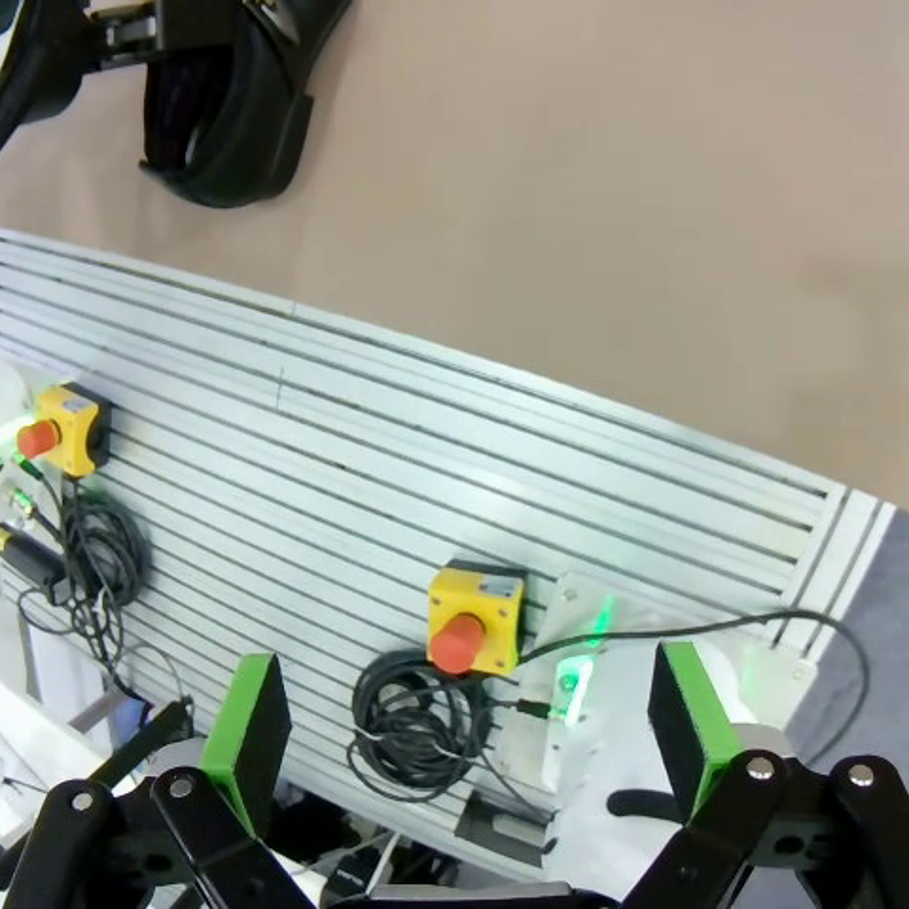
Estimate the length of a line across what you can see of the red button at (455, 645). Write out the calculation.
Real size ≈ 4.9 cm
Edges: (443, 668), (472, 615)
Size in the image = sqrt((472 - 443)^2 + (668 - 615)^2) = 60 px
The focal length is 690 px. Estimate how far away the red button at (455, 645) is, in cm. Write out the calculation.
Depth = focal length * real size / size in the image = 690 * 4.9 / 60 = 56.4 cm
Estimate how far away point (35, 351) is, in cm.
71.9
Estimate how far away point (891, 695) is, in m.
1.252
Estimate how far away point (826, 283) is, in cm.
32.1
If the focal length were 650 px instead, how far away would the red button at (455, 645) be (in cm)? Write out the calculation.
Depth = focal length * real size / size in the image = 650 * 4.9 / 60 = 53.1 cm
